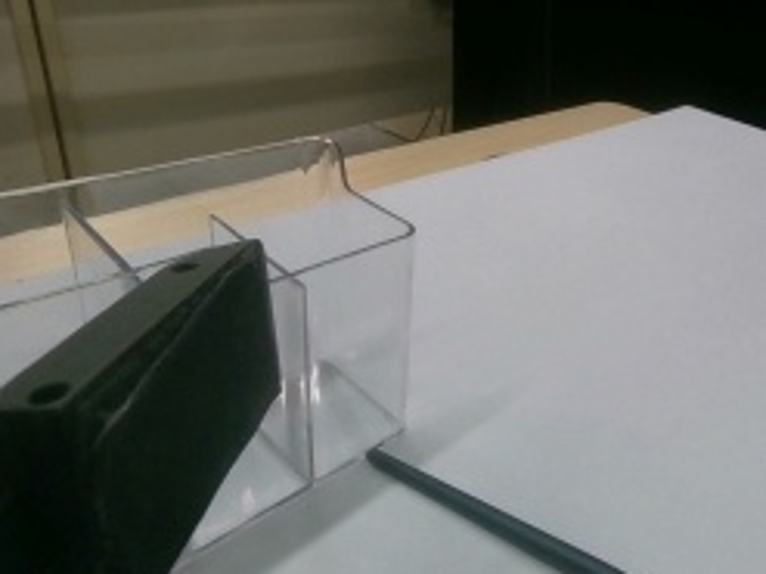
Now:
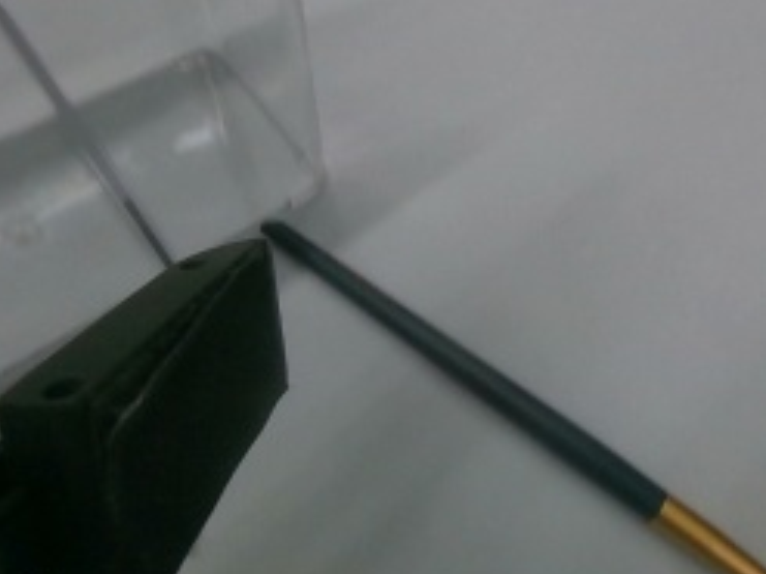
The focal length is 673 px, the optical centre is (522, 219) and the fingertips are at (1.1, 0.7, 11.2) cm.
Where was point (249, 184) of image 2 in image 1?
[356, 433]
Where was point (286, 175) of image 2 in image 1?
[380, 426]
